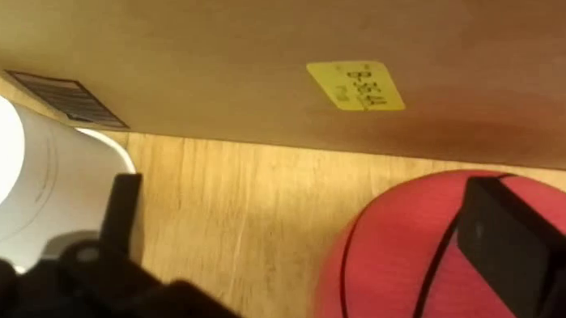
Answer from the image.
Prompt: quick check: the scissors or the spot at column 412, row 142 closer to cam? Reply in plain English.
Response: I can't see the scissors here.

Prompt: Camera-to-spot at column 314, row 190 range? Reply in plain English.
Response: Approximately 0.317 m.

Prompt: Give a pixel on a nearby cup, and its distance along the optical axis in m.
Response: column 15, row 178, 0.216 m

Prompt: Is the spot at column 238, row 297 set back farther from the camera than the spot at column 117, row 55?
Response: Yes.

